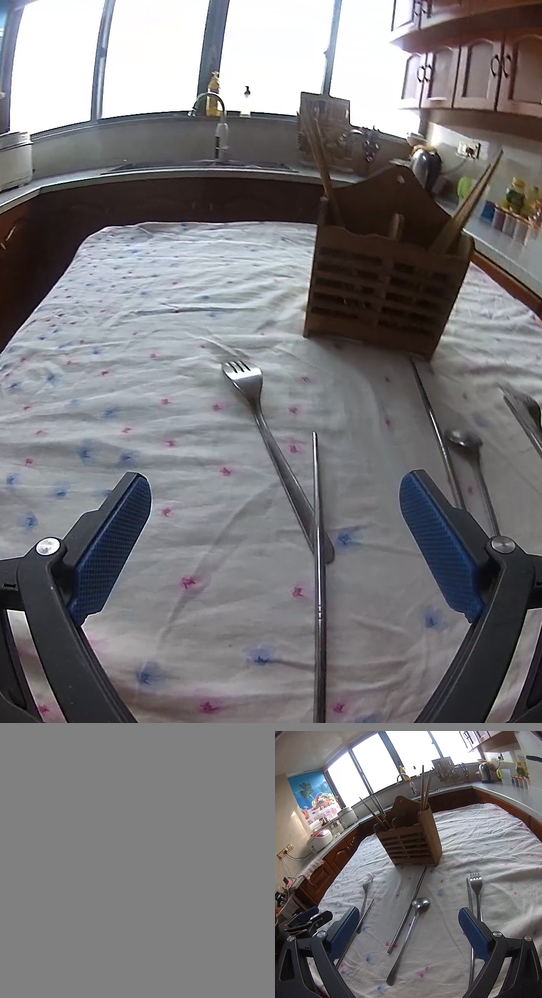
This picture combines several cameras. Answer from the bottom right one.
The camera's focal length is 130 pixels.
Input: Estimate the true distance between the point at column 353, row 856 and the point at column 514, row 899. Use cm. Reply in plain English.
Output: They're about 69.3cm apart.
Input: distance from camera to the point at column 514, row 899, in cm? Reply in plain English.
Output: That's 15.6cm.
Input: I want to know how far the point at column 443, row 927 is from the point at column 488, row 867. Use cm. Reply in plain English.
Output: ~16.3cm
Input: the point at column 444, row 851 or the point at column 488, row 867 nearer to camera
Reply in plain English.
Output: I'd say the point at column 488, row 867.
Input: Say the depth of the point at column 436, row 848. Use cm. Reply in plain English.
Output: 31.5cm, roughly.
